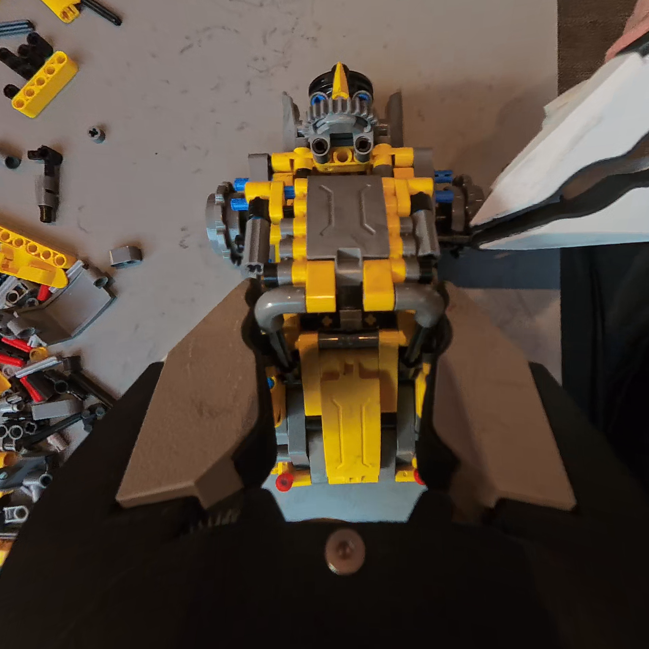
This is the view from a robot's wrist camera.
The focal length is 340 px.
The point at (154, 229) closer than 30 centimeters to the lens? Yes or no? Yes.
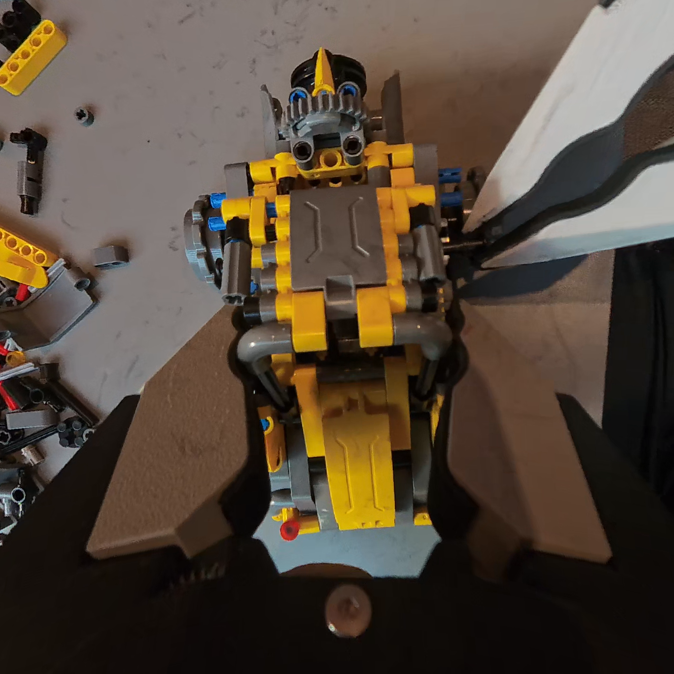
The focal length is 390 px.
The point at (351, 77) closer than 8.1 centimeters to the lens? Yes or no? No.
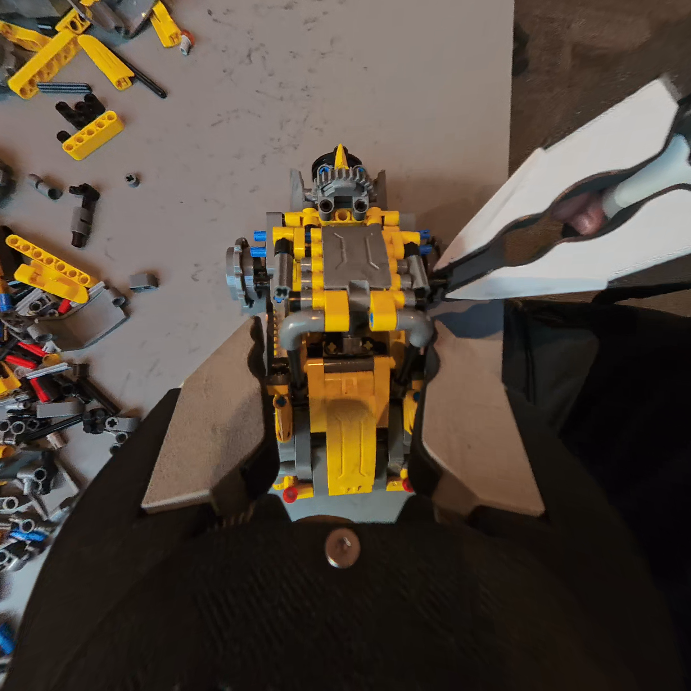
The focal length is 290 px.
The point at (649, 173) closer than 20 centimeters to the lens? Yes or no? Yes.
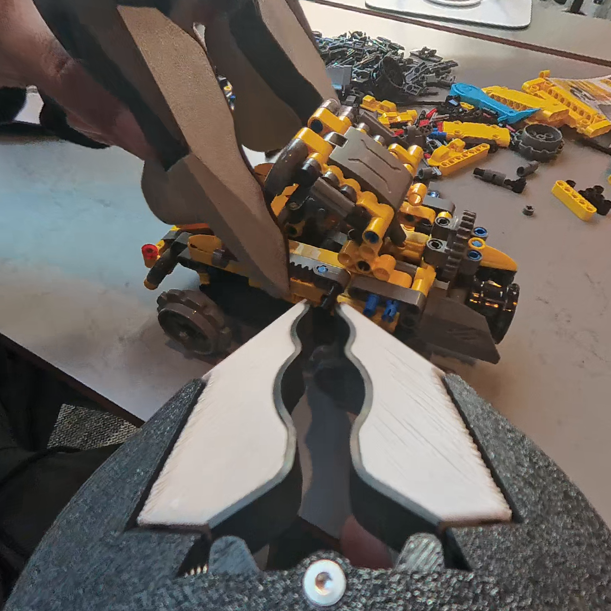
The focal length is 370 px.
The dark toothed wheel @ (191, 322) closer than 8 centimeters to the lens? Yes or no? No.
